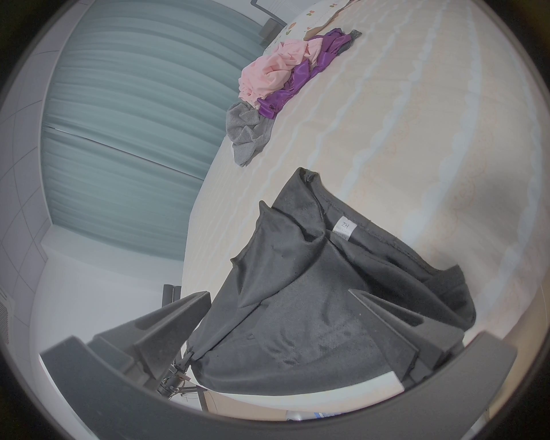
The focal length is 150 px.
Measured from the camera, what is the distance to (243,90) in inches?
12.61

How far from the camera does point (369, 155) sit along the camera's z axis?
127 millimetres

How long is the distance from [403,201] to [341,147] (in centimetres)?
9.8

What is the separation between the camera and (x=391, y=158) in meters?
0.109

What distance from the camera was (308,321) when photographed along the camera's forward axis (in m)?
0.118

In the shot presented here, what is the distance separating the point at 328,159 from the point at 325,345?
194 millimetres

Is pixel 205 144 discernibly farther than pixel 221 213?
Yes

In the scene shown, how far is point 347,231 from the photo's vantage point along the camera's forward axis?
12.7 cm

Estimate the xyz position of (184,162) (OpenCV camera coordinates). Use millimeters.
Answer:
(-968, -622, 1374)

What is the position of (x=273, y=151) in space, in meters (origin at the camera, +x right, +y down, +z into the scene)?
(-0.002, -0.143, 0.291)

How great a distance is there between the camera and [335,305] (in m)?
0.105

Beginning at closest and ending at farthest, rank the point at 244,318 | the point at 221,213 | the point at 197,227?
1. the point at 244,318
2. the point at 221,213
3. the point at 197,227

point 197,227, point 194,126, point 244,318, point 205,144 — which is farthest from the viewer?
point 205,144

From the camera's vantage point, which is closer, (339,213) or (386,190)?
(386,190)

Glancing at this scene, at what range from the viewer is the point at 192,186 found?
158.0 cm

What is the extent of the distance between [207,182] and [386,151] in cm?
113.3

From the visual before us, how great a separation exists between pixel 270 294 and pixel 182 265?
9.027 feet

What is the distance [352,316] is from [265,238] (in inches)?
5.88

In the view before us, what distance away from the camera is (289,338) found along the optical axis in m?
0.122

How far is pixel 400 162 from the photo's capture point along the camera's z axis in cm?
10.1

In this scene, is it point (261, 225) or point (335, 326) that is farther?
point (261, 225)

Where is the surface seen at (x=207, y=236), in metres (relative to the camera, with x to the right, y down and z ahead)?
(-0.261, 0.063, 0.544)

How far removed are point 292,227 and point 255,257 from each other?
0.088 m
